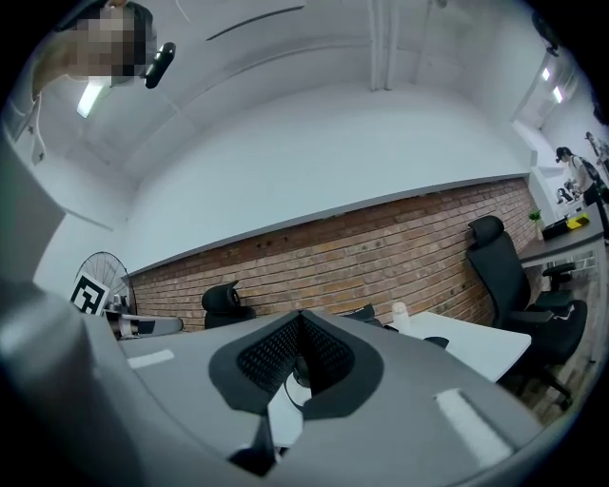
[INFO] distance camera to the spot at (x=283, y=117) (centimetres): 111.5
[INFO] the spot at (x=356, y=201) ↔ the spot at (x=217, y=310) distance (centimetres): 97.0
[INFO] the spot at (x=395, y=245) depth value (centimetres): 75.0
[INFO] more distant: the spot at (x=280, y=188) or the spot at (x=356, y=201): spot at (x=280, y=188)
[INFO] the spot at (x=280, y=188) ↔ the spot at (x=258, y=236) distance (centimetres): 34.7
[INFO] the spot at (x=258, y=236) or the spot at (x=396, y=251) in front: spot at (x=396, y=251)
